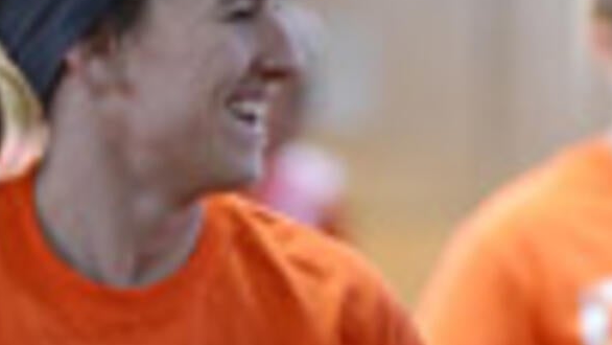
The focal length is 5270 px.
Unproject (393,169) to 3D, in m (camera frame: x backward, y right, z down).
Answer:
(-20.22, 0.33, -0.01)

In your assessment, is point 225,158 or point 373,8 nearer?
point 225,158

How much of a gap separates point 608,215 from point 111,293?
2.88 metres

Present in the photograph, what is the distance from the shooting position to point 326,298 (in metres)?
5.09

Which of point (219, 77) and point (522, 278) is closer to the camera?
point (219, 77)

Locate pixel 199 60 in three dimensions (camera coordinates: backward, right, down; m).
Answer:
(-4.84, -0.10, -0.10)

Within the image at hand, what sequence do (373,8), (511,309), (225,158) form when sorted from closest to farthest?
(225,158), (511,309), (373,8)

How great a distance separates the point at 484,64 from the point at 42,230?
49.5 feet

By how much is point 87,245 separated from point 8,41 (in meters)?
0.22

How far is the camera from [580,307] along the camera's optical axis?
7533 mm

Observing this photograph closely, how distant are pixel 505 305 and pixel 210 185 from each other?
8.90 feet

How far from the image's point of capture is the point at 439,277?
7.94 meters

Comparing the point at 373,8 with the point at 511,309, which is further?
the point at 373,8

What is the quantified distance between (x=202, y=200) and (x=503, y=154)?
1489 centimetres

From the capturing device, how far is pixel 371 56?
20176 mm

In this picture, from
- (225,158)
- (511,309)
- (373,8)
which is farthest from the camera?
(373,8)

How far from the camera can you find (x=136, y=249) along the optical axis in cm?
504

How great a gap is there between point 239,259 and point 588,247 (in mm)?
2575

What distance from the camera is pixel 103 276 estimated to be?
5014 millimetres

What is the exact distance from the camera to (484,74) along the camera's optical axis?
20.1 meters

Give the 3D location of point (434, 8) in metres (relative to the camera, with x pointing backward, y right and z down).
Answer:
(-20.08, 0.49, -0.62)

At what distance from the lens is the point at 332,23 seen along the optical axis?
19957 millimetres

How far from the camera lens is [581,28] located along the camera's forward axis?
339 inches
